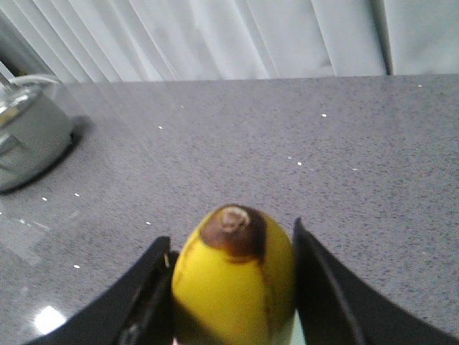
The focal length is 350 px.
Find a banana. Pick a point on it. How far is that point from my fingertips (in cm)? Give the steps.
Where the fingertips would meet: pixel (236, 261), depth ~ 11.7 cm
Banana: pixel (233, 278), depth ~ 8.6 cm
Ahead = object depth - fingertip depth = 8.6 - 11.7 = -3.1 cm
Right of the fingertips ~ -0.2 cm
Down from the fingertips ~ -0.4 cm
Distance = sqrt(ahead**2 + right**2 + down**2) = sqrt((-3.1)**2 + (-0.2)**2 + (-0.4)**2) = 3.1 cm
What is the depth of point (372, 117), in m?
0.50
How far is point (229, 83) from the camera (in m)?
0.77
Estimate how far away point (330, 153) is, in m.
0.48
